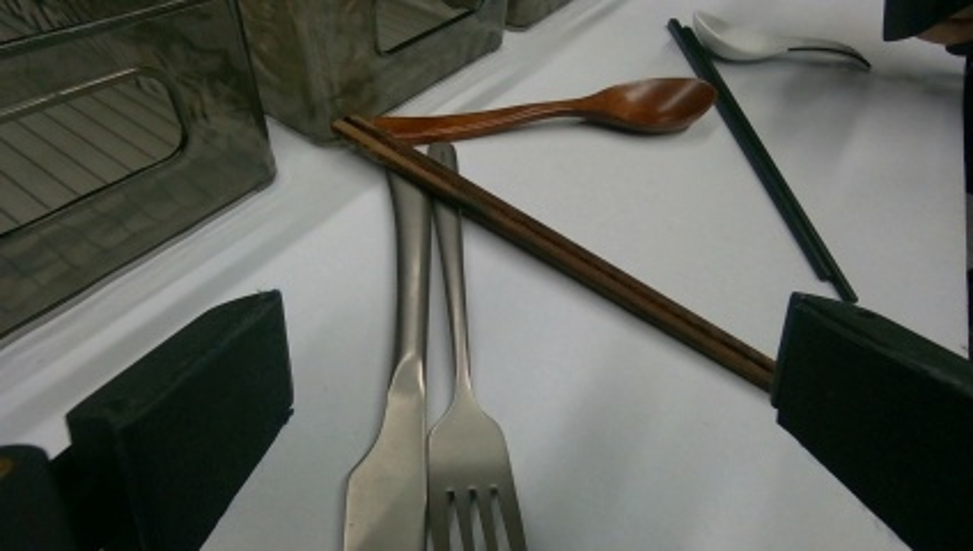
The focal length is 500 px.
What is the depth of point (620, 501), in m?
0.140
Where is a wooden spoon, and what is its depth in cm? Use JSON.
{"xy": [652, 106], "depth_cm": 25.3}
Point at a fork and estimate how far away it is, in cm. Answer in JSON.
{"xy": [466, 460], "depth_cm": 14.1}
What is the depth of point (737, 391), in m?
0.168
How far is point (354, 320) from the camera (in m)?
0.170
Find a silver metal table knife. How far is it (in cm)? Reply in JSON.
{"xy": [386, 480], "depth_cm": 13.4}
